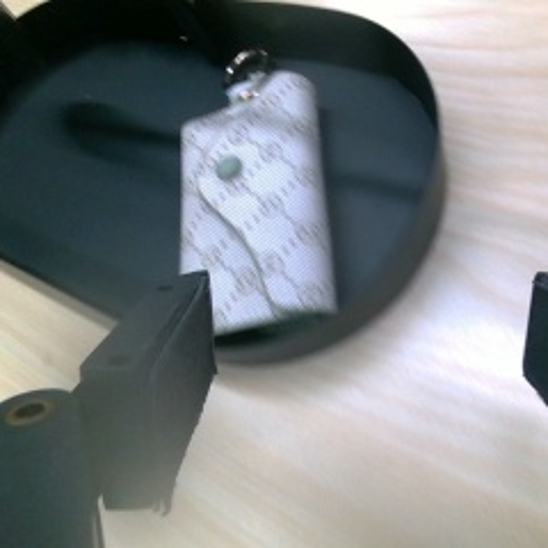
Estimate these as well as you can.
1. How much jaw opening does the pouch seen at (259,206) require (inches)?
Approx. 2.4 in
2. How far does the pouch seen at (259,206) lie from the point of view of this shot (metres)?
Approx. 0.187 m
